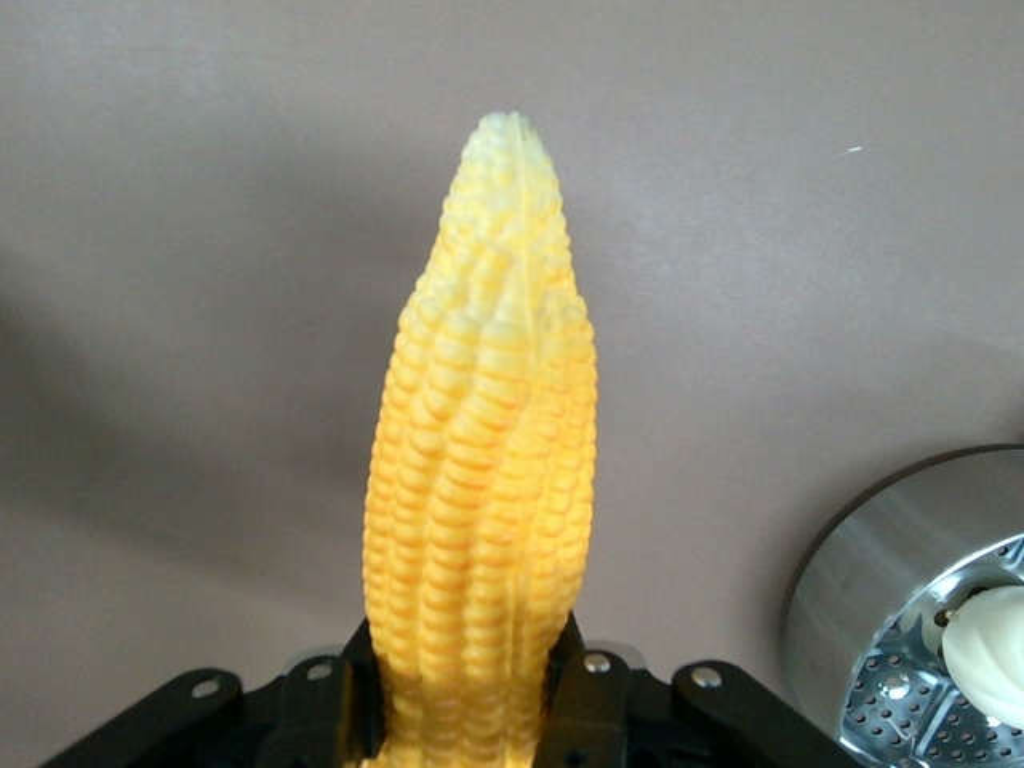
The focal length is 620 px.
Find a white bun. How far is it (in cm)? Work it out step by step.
Position in the image: (983, 634)
Opposite edges: (982, 591), (982, 712)
Apparent size = 712 - 591 = 121 px
True size: about 6.6 cm
Distance from the camera = focal length * true size / apparent size = 620 * 6.6 / 121 = 33.8 cm
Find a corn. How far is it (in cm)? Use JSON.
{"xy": [488, 466], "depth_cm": 10.2}
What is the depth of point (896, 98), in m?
0.295
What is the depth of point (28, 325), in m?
0.360
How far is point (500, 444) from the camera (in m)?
0.101
